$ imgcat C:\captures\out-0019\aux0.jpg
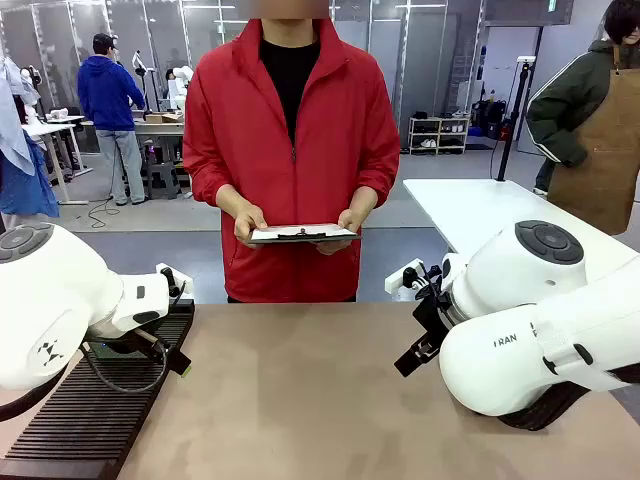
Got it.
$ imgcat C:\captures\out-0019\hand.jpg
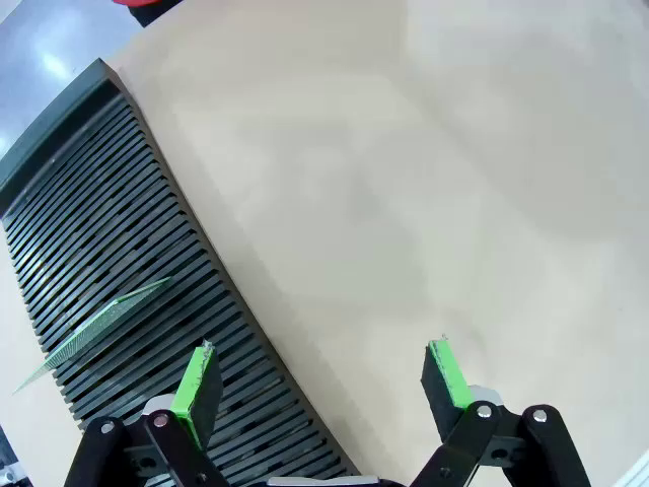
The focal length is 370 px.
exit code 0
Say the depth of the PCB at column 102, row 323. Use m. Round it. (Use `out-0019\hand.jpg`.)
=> Around 0.23 m
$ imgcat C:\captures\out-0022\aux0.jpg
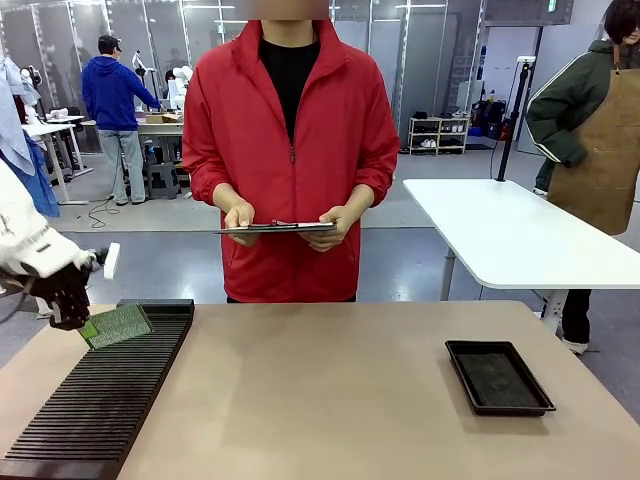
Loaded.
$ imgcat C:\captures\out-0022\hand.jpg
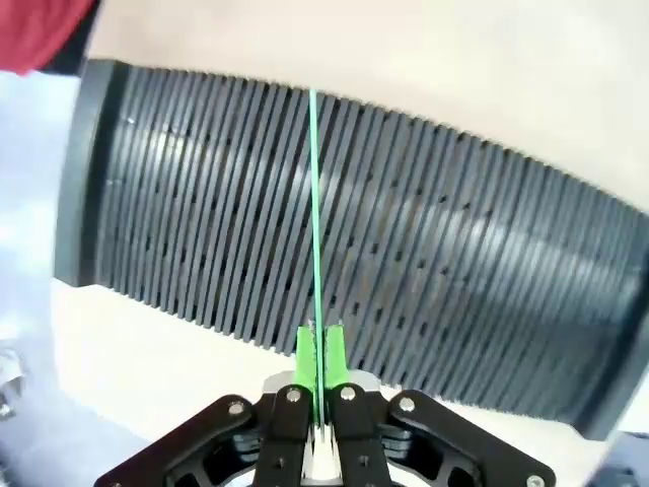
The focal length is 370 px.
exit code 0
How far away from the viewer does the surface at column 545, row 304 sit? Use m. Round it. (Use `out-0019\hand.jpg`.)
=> Around 0.22 m
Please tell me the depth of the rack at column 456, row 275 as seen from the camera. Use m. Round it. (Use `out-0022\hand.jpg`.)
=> Around 0.23 m
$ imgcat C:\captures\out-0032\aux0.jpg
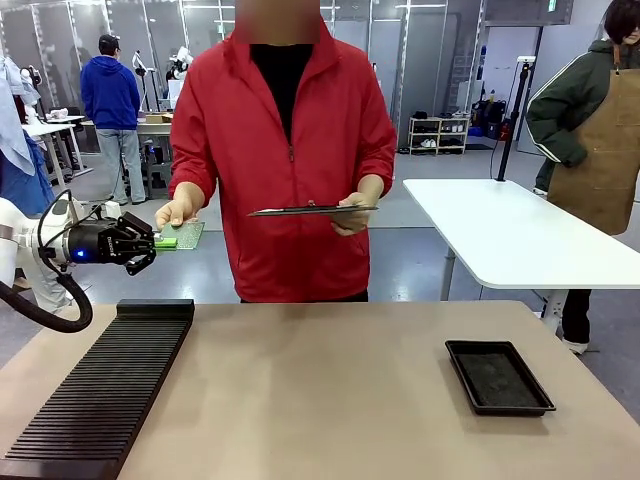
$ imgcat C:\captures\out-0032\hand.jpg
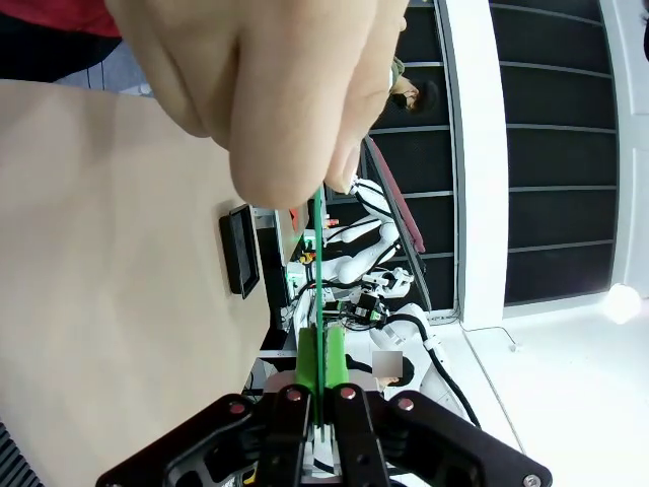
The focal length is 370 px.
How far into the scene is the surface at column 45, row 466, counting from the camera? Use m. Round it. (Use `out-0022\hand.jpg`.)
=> Around 1.70 m
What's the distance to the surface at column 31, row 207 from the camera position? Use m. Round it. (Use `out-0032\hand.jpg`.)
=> Around 0.24 m
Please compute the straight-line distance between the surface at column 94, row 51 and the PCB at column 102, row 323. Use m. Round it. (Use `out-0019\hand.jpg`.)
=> Around 1.89 m
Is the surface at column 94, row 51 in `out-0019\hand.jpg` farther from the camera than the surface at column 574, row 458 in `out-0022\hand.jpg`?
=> Yes
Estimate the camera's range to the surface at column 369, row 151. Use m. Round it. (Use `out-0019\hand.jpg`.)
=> Around 0.25 m
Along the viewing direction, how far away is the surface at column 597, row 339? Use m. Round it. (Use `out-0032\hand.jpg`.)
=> Around 3.77 m
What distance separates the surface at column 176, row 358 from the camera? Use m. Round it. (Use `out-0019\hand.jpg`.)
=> Around 0.22 m
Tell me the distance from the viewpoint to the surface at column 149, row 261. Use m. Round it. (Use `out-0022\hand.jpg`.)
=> Around 0.25 m
